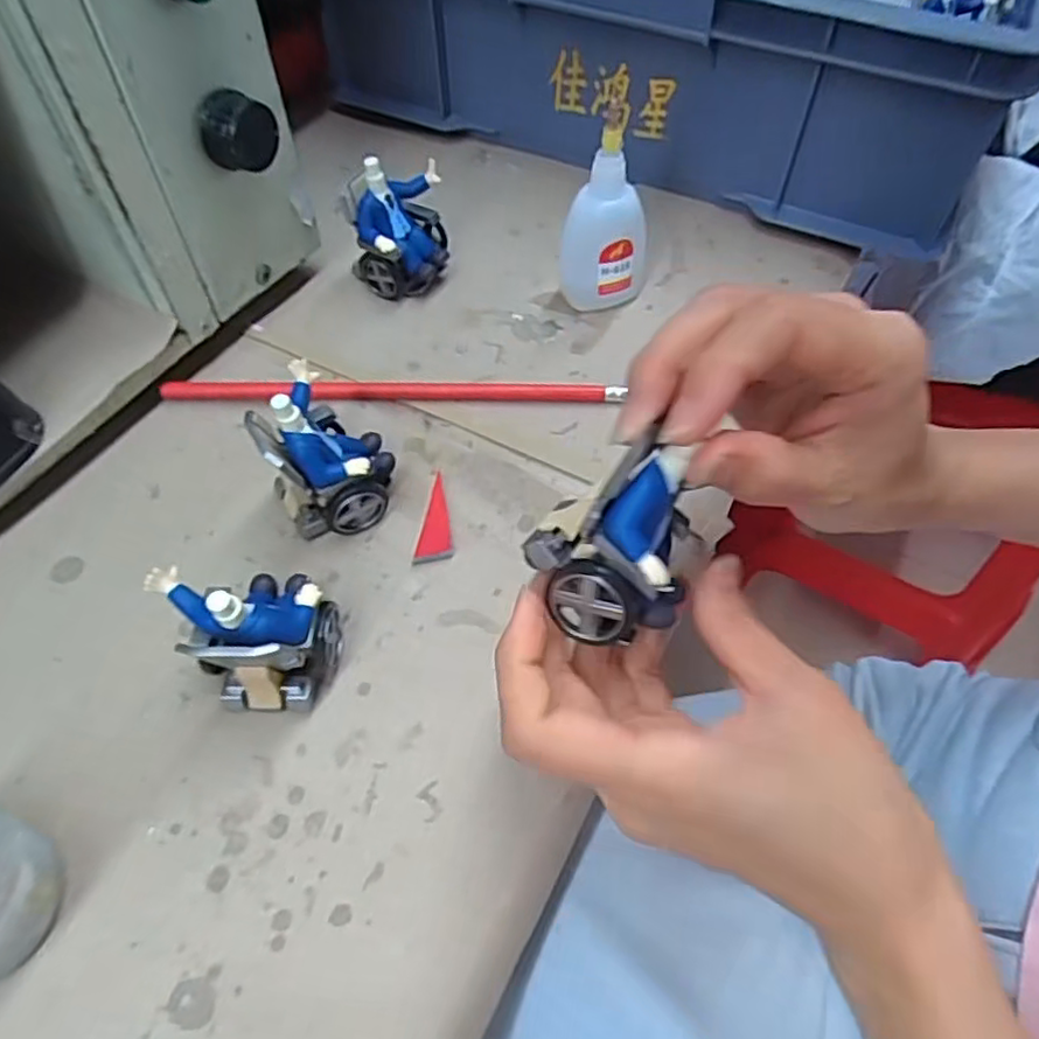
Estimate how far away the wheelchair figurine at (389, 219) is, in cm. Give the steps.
Endpoints: (376, 157), (377, 295)
Physical size ~ 7.3 cm
Apparent size = sqrt((377 - 376)**2 + (295 - 157)**2) = 138 px
Focal length ~ 750 px
Depth = focal length * physical size / apparent size = 750 * 7.3 / 138 = 39.7 cm
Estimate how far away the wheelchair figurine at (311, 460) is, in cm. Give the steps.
Endpoints: (247, 410), (369, 529)
Physical size ~ 7.1 cm
Apparent size = sqrt((369 - 247)**2 + (529 - 410)**2) = 170 px
Depth = focal length * physical size / apparent size = 750 * 7.1 / 170 = 31.3 cm
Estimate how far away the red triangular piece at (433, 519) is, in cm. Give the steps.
Endpoints: (440, 472), (415, 564)
Physical size ~ 4.1 cm
Apparent size = sqrt((440 - 415)**2 + (564 - 472)**2) = 95 px
Depth = focal length * physical size / apparent size = 750 * 4.1 / 95 = 32.4 cm
